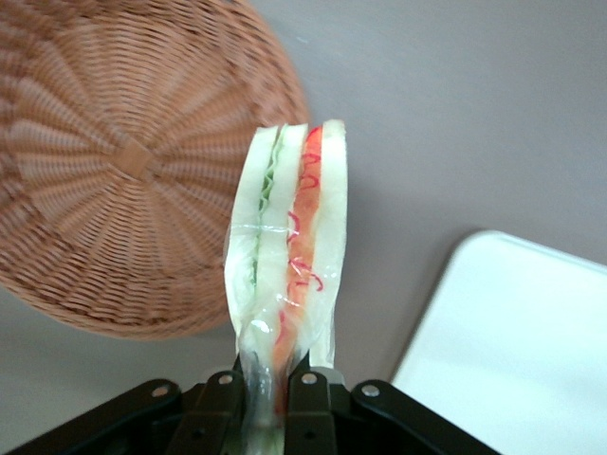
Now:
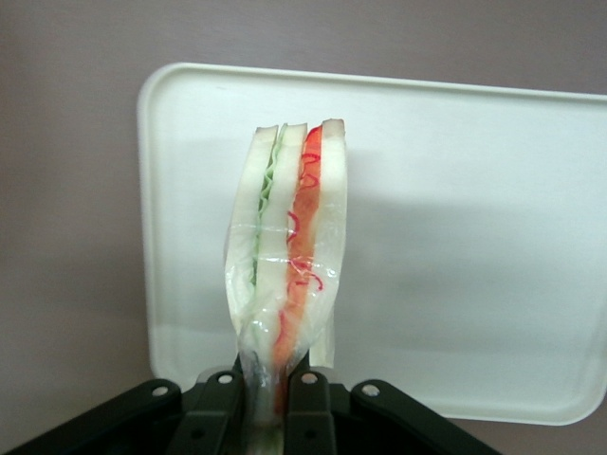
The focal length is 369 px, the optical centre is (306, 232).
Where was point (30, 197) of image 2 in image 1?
hidden
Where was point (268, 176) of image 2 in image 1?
moved
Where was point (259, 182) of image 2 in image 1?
moved
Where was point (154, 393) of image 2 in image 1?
on the gripper
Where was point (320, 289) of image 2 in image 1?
moved
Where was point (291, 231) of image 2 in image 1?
moved
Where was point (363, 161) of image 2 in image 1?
[586, 317]
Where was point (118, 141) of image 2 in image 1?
[415, 263]
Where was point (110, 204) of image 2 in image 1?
[387, 304]
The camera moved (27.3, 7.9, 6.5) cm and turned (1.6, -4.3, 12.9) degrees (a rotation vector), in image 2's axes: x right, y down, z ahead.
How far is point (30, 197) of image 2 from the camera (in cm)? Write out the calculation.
In image 1: hidden, so can't triangulate
Estimated depth ≈ 28.4 cm
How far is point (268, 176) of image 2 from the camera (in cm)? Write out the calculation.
In image 1: it moved, so can't triangulate
Estimated depth ≈ 16.2 cm
